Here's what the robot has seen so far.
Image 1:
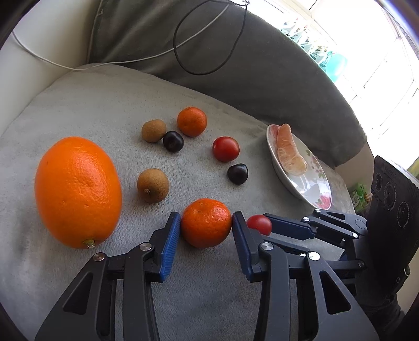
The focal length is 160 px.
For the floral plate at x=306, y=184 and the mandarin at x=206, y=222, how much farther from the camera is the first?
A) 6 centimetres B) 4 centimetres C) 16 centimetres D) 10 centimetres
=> C
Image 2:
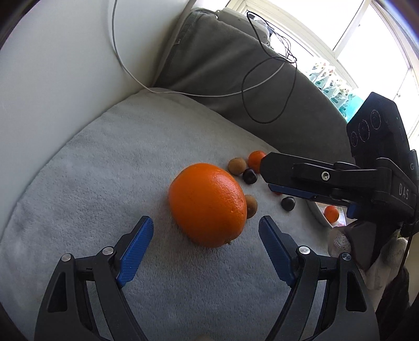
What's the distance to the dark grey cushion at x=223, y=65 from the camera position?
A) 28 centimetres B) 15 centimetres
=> A
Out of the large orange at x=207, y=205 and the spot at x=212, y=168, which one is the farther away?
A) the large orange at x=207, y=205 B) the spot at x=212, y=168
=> B
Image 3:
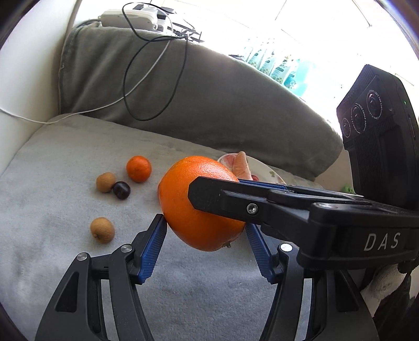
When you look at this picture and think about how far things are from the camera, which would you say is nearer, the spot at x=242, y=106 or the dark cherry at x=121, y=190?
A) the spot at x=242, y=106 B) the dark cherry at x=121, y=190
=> B
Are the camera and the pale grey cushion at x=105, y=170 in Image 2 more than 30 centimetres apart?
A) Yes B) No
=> B
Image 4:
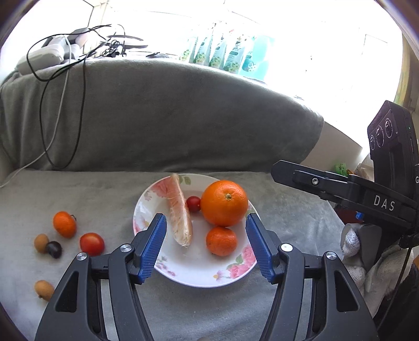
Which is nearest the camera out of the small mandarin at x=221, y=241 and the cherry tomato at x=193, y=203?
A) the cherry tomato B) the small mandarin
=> B
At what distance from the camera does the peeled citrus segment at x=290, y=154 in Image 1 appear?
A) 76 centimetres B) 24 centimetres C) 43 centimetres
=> B
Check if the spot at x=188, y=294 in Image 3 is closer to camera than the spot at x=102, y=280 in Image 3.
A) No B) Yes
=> A
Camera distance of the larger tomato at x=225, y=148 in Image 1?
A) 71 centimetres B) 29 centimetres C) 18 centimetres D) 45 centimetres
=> C
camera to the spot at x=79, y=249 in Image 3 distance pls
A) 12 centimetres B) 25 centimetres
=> A
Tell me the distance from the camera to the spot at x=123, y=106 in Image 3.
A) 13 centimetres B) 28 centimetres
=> B
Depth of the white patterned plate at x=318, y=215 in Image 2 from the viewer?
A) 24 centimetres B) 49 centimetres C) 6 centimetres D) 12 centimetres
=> A
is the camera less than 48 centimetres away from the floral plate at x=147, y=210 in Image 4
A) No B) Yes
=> B
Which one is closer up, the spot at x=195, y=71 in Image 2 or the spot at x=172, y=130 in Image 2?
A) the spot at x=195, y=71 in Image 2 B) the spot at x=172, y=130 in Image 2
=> B
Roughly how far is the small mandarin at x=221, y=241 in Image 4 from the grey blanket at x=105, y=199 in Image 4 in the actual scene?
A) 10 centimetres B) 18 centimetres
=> B
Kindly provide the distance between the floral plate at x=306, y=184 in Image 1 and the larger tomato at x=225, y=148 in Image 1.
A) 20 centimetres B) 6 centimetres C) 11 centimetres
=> A
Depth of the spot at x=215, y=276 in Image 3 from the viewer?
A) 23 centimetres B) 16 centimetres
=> B
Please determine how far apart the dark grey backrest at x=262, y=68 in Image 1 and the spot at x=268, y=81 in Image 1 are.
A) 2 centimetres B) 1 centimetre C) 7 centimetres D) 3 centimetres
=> D
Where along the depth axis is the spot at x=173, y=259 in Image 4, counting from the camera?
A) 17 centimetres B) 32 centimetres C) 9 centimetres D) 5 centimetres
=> A
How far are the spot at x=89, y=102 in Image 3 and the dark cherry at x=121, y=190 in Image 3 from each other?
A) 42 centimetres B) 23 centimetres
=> B
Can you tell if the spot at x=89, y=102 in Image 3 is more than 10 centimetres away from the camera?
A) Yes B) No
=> A
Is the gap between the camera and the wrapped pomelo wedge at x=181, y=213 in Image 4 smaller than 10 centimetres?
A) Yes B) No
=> B
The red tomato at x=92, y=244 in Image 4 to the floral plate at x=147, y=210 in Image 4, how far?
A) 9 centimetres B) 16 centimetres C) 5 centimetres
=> A
